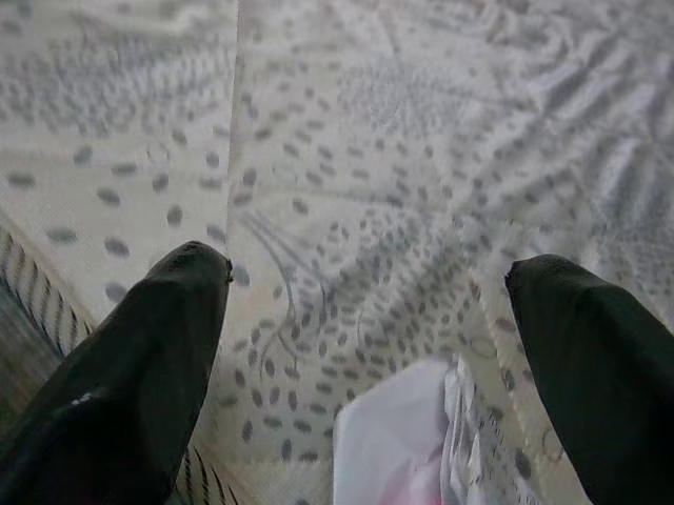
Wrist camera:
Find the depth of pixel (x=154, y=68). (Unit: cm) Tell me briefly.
The camera sees pixel (x=154, y=68) at a depth of 19.7 cm.
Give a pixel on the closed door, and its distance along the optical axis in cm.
I can't tell, because I don't see any closed door.
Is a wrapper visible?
yes
